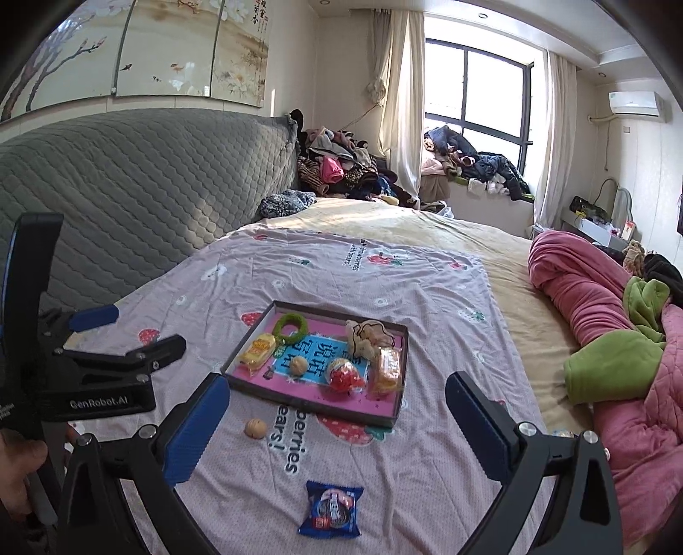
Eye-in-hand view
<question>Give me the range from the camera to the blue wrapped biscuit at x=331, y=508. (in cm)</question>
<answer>About 23.5 centimetres.</answer>
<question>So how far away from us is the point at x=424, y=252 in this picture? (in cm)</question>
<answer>About 94.3 centimetres.</answer>
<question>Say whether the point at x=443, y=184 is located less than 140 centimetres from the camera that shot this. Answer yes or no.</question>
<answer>No.</answer>
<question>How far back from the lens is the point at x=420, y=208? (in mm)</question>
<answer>About 2232 millimetres.</answer>
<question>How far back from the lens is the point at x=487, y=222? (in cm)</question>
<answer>About 248.4 centimetres.</answer>
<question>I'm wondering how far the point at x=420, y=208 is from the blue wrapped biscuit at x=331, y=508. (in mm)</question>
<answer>About 2391 millimetres.</answer>
